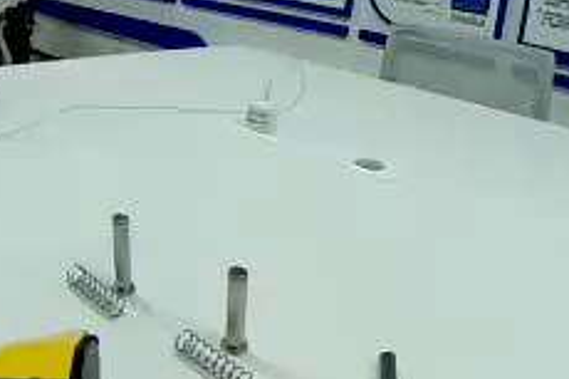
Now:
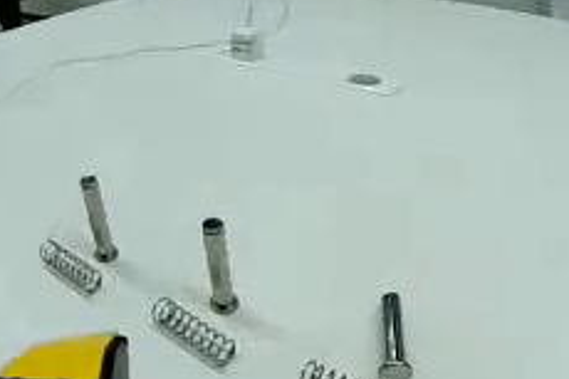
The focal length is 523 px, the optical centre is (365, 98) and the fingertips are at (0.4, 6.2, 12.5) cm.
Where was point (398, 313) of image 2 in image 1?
[394, 370]
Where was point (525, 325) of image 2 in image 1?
out of view
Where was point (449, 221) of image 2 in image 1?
[443, 296]
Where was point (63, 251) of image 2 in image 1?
[89, 276]
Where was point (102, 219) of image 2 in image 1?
[126, 254]
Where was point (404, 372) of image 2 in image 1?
out of view
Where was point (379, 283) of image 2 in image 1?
[378, 341]
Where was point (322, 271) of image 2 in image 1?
[327, 326]
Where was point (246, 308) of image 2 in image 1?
[254, 352]
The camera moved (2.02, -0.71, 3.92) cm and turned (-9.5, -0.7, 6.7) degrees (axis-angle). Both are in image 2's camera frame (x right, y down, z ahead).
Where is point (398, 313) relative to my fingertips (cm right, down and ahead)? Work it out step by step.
Match in image 1: (394, 370)
Lens distortion: too large to triangulate
Estimated depth ≈ 25.8 cm
Right of the camera ≈ 1.8 cm
Down from the camera ≈ 11.3 cm
From the fingertips = (right, down, depth) − fingertips = (1.8, 11.3, 25.8) − (0.4, 6.2, 12.5) = (1.4, 5.1, 13.3) cm
Would the fingertips close on that exact spot? no
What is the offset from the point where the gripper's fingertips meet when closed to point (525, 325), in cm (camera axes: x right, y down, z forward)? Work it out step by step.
Match in image 1: out of view, so can't triangulate
Estimated depth ≈ 26.6 cm
Right of the camera ≈ 9.1 cm
Down from the camera ≈ 12.8 cm
From the fingertips = (right, down, depth) − fingertips = (9.1, 12.8, 26.6) − (0.4, 6.2, 12.5) = (8.7, 6.6, 14.1) cm
Would the fingertips close on that exact spot? no
